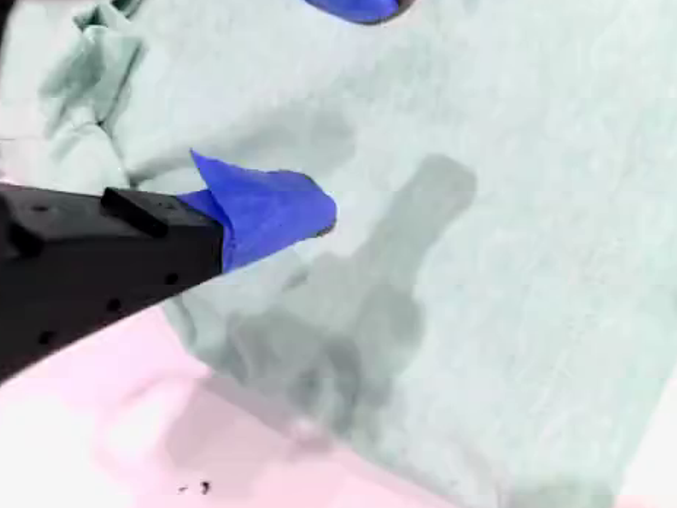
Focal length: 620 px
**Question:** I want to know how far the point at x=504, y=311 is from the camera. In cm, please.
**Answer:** ~14 cm

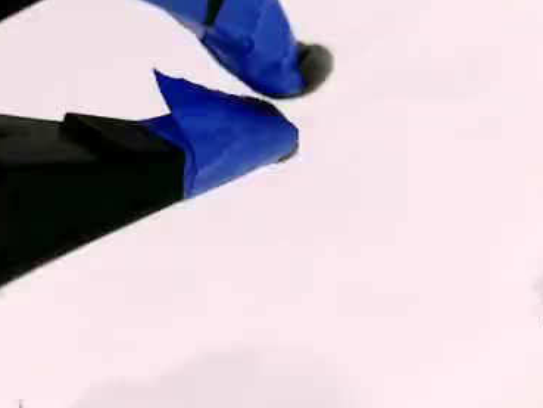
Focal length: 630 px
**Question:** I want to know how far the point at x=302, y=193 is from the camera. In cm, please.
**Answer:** ~28 cm

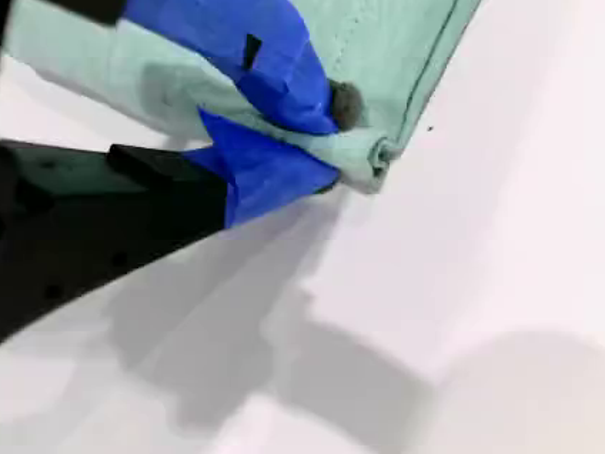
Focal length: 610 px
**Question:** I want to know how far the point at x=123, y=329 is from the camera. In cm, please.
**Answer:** ~13 cm

